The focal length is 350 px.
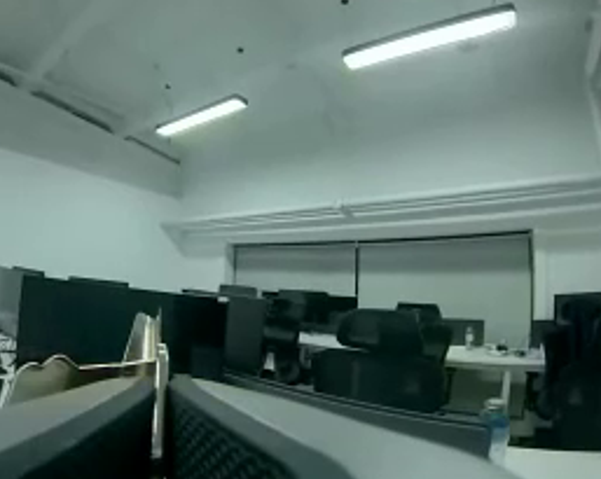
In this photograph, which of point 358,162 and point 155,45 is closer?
point 155,45

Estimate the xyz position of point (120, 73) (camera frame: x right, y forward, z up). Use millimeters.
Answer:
(-1918, 3297, 1884)

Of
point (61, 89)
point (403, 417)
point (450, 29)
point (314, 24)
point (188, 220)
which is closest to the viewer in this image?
point (403, 417)

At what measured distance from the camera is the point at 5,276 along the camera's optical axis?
5.658 feet

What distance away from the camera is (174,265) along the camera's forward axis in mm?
5118

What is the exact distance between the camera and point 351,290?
4.21 metres

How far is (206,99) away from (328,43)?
5.005 feet

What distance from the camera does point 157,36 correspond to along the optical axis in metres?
2.80

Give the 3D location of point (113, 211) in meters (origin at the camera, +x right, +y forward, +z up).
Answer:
(-2.443, 4.184, 0.352)

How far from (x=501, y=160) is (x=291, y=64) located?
2.16 m

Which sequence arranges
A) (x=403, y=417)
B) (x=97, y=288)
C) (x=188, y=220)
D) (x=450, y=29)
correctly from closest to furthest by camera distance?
(x=403, y=417), (x=97, y=288), (x=450, y=29), (x=188, y=220)

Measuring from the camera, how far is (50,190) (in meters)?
3.38

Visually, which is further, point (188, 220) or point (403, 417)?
point (188, 220)

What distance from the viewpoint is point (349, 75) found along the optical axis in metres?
3.51

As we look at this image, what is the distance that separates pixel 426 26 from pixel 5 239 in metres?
4.30

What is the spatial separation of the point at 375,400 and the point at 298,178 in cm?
325.6

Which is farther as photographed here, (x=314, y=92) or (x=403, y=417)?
(x=314, y=92)

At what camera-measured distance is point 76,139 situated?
373.3 cm

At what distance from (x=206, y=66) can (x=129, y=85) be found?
1.04m

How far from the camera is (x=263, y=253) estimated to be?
4.83 metres

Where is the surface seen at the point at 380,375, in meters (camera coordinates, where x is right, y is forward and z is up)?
(0.339, 1.469, -0.547)

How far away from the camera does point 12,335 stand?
1.59m

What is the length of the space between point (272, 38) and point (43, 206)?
314.4 centimetres
